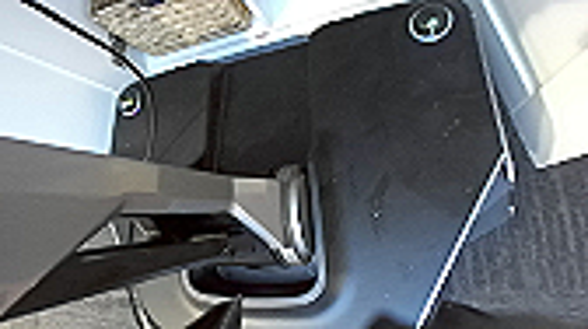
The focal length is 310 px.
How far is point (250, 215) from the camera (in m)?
0.29
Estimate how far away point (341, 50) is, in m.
0.47
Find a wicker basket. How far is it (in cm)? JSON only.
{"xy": [166, 26], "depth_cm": 71.0}
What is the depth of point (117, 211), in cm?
16.9
